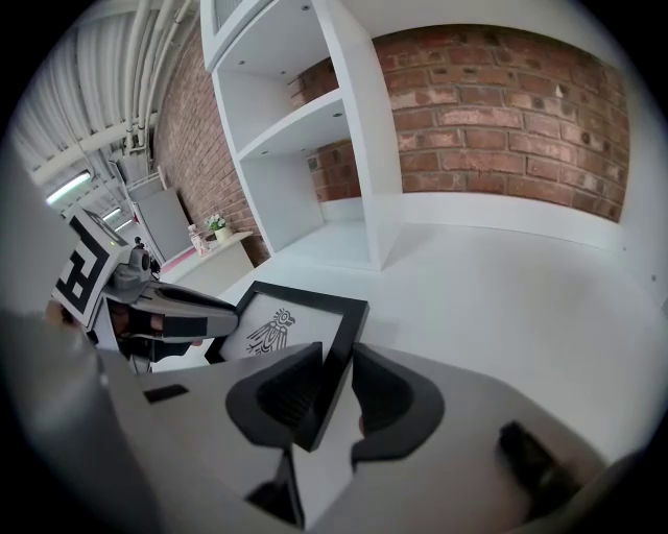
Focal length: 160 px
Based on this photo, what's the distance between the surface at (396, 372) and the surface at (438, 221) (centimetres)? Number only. 40.9
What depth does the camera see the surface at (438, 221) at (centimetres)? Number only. 35.8
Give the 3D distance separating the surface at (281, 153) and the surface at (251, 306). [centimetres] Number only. 37.8
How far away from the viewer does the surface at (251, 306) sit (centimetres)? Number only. 16.6
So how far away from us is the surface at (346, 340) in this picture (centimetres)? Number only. 11.5
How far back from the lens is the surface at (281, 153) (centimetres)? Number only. 34.2
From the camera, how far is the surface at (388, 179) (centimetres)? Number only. 25.1
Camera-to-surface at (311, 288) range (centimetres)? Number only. 26.0
